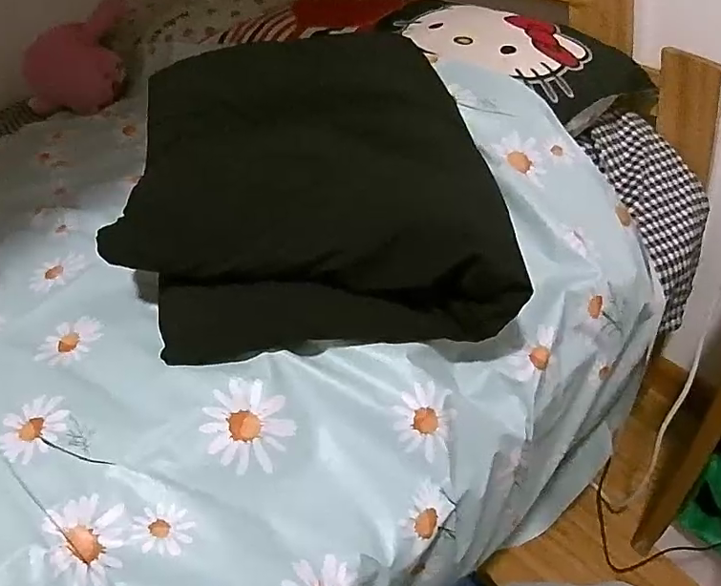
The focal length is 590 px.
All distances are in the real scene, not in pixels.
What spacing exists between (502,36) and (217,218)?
0.547 metres

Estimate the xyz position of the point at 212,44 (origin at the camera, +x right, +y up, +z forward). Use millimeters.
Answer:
(-247, 481, 1017)

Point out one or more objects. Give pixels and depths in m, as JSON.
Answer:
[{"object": "pink plush toy", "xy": [76, 62], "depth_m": 1.025}, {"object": "daisy-print bed cover", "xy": [48, 453], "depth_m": 0.375}, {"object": "folded black garment", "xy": [315, 205], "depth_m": 0.440}]

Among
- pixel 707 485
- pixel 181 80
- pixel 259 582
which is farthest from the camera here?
pixel 707 485

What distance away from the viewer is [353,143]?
48.5 cm

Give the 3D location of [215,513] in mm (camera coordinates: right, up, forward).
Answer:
(-98, -152, 373)

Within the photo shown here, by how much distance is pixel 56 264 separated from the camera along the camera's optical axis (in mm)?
580

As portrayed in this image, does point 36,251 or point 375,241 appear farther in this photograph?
point 36,251

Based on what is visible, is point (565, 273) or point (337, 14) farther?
point (337, 14)

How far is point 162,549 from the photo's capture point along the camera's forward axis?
34.7cm

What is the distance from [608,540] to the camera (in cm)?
85.9

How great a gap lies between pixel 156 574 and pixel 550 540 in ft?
2.394

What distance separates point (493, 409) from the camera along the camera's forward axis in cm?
48.9

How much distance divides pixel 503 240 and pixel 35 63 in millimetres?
1059

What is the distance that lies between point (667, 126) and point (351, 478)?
788 millimetres

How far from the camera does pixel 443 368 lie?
479mm

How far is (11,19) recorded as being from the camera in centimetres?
120.2

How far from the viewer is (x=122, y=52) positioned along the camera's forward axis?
1.110m
